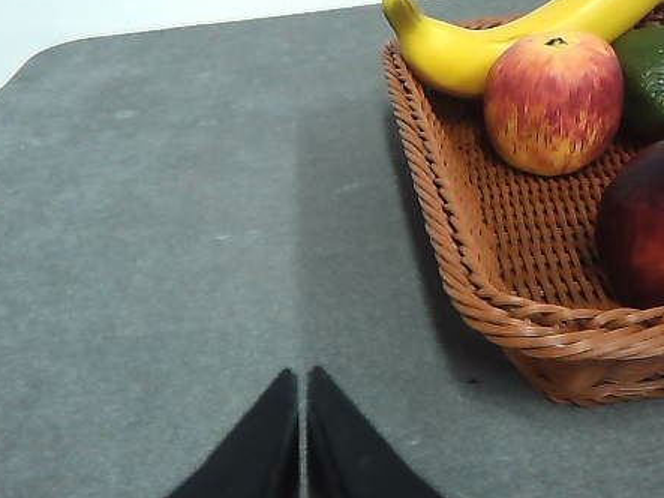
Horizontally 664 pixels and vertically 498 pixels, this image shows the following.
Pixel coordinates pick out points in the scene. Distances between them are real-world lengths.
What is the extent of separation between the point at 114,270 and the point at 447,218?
0.187 meters

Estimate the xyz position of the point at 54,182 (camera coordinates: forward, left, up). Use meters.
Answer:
(0.443, 0.183, 0.044)

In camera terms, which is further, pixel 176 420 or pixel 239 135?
pixel 239 135

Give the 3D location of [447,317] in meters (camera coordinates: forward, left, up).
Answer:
(0.306, -0.051, -0.030)

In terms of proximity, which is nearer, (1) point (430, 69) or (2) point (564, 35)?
(2) point (564, 35)

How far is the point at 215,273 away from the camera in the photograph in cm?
34.7

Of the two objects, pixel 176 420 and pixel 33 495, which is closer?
pixel 33 495

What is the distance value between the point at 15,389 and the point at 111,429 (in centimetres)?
5.5

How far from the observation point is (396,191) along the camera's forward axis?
0.395m

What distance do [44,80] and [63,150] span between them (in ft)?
0.591

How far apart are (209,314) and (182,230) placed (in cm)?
7.7

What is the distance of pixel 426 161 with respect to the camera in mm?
300

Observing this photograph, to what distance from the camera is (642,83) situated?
1.183ft

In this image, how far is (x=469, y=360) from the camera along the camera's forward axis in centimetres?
28.4

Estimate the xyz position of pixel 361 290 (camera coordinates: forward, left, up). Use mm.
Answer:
(327, -14, -20)

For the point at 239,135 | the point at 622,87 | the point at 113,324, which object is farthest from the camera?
the point at 239,135

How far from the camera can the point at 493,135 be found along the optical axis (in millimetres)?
372

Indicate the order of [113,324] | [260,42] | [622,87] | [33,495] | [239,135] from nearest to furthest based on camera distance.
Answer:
[33,495] → [113,324] → [622,87] → [239,135] → [260,42]

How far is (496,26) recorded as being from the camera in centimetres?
43.5

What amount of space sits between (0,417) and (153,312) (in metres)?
0.079

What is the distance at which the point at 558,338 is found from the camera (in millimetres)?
208

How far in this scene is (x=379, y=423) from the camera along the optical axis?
0.861 ft

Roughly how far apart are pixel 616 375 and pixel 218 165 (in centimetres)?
28.2
